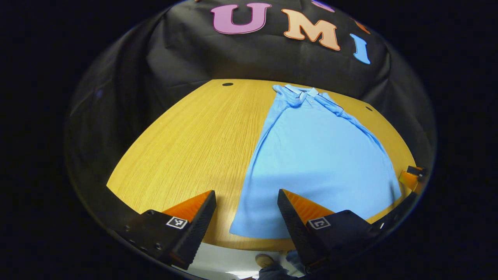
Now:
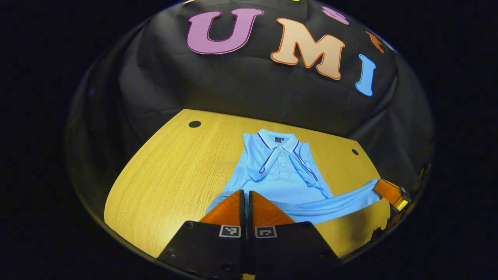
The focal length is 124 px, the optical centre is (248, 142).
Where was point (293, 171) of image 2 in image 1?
[322, 106]
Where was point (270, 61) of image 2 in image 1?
[284, 37]
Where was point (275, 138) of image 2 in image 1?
[299, 90]
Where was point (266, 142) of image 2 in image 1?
[292, 90]
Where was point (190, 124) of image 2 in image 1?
[223, 84]
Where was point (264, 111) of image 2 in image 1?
[285, 75]
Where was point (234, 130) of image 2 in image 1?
[263, 86]
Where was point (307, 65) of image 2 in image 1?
[312, 40]
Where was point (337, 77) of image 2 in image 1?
[337, 48]
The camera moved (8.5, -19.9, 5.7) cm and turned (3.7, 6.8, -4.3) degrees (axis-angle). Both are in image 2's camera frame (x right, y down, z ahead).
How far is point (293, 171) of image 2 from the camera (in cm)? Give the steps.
In image 1: (322, 106)
Lens distortion: too large to triangulate
Estimated depth ≈ 34.8 cm
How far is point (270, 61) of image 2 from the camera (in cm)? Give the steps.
In image 1: (284, 37)
Lens distortion: too large to triangulate
Estimated depth ≈ 37.3 cm
